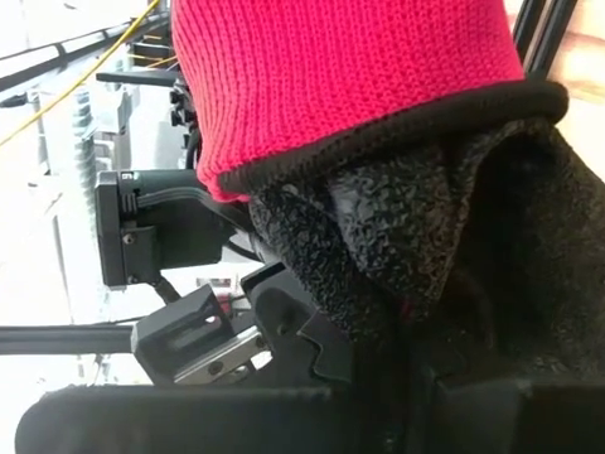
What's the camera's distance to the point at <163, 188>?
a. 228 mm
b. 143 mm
a
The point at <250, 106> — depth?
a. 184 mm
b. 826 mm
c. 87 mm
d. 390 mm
c
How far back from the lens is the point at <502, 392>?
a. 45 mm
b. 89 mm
a
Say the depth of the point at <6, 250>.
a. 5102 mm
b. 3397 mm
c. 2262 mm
b
